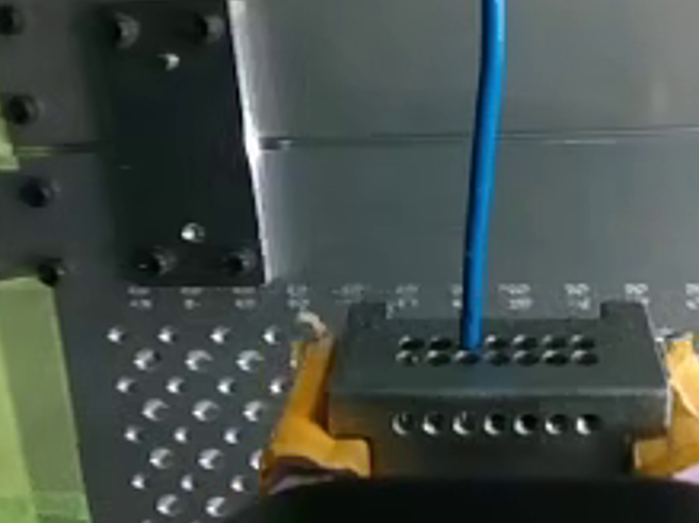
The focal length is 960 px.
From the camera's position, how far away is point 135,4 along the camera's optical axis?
1.085 feet

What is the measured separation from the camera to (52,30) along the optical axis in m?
0.34

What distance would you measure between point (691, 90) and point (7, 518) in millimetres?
312

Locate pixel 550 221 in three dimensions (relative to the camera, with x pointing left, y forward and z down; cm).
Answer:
(-6.7, 31.5, -1.3)

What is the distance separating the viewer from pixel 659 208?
0.30 meters

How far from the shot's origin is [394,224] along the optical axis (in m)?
0.33

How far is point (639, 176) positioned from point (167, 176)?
0.533ft

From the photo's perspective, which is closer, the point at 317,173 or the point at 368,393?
the point at 368,393

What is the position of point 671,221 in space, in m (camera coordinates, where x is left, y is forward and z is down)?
(-0.105, 0.304, -0.013)

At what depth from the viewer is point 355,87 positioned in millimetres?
321

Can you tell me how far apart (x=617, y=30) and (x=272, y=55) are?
0.11 metres

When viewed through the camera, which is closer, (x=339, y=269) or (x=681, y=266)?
(x=681, y=266)

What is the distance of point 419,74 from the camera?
1.028 ft

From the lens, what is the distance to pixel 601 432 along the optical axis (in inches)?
4.50

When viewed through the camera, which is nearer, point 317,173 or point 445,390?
point 445,390

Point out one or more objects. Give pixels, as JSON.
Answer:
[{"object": "black block", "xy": [502, 365]}]

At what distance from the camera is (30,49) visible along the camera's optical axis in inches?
13.75

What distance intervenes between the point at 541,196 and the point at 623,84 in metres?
0.04
